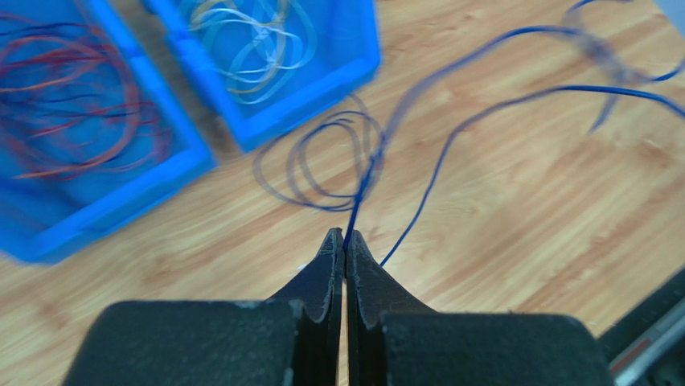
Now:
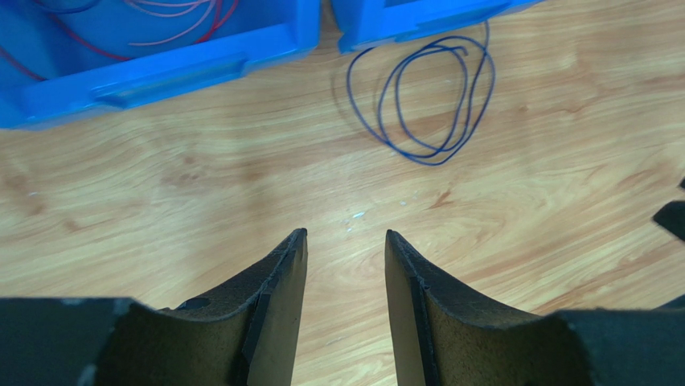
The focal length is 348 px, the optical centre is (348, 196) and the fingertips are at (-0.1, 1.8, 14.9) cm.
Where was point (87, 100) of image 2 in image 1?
[76, 232]
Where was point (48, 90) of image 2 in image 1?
[53, 232]
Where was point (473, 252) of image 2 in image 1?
[422, 272]
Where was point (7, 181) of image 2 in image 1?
[44, 308]
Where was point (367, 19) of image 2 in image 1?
[239, 129]
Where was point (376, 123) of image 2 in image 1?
[294, 193]
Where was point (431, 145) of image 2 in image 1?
[346, 195]
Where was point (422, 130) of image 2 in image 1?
[334, 186]
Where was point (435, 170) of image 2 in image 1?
[356, 212]
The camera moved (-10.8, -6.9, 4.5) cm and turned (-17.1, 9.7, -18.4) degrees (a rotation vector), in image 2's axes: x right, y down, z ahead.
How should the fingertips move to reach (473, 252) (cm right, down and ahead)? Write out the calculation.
Same point in image 1: (422, 272)
Lens distortion: small
Without the rotation = (422, 272) rotated by (17.1, -9.7, 18.4) degrees = (351, 177)
Disparity in x = 351 - 473 = -122 px
Pixels from centre = 351 - 348 = 3 px
Depth = (focal length * move right - pixels from centre * move ahead) / disparity = (348 * (-10.8) - 3 * 4.5) / (-122) = (-3758.4 - 13.5) / (-122) = -3771.9 / (-122) = 30.9 cm
Right of the camera ≈ 11.2 cm
Down from the camera ≈ 5.1 cm
From the fingertips = (right, down, depth) - fingertips = (11.2, 5.1, 30.9) - (-0.1, 1.8, 14.9) = (11.3, 3.3, 16.0) cm
Between the fingers? no
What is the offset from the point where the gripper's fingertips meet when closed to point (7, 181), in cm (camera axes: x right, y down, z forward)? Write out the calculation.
Same point in image 1: (44, 308)
Lens distortion: small
Without the rotation = (44, 308) rotated by (17.1, -9.7, 18.4) degrees = (-82, 84)
Disparity in y = 84 - 181 = -97 px
Pixels from centre = 84 - 196 = -112 px
Depth = (focal length * move down - pixels from centre * move ahead) / disparity = (348 * (-6.9) - (-112) * 4.5) / (-97) = (-2401.2 - (-504)) / (-97) = -1897.2 / (-97) = 19.6 cm
Right of the camera ≈ -19.4 cm
Down from the camera ≈ -0.8 cm
From the fingertips = (right, down, depth) - fingertips = (-19.4, -0.8, 19.6) - (-0.1, 1.8, 14.9) = (-19.3, -2.6, 4.7) cm
Between the fingers? no
